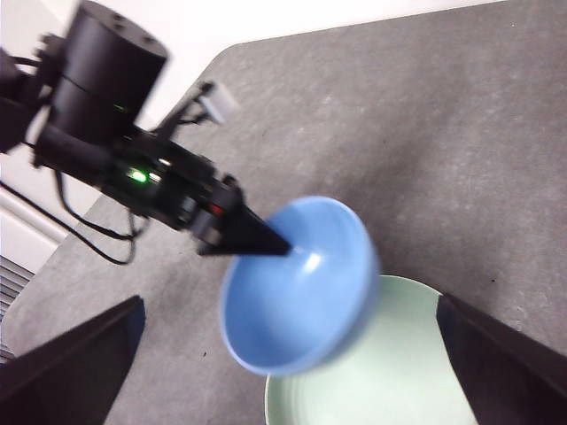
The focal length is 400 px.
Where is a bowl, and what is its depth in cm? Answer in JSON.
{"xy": [297, 284], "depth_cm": 35.5}
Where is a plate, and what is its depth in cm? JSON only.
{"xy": [398, 372], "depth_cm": 35.2}
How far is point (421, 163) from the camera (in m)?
0.483
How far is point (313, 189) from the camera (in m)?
0.546
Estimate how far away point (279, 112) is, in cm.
70.4
